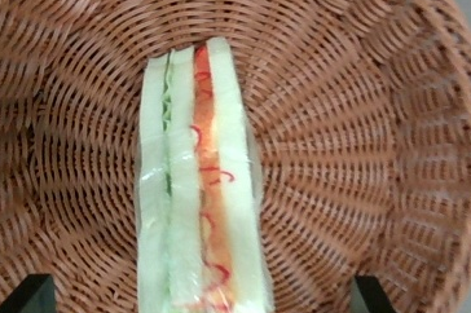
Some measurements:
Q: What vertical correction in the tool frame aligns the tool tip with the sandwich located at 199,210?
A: Jog 0.7cm up.
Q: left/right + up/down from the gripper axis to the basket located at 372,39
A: Go 8.5cm right and 7.8cm up.
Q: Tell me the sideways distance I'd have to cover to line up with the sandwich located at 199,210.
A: Close to 0.6cm left.
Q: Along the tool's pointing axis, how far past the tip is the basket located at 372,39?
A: That'd be 13.4cm.
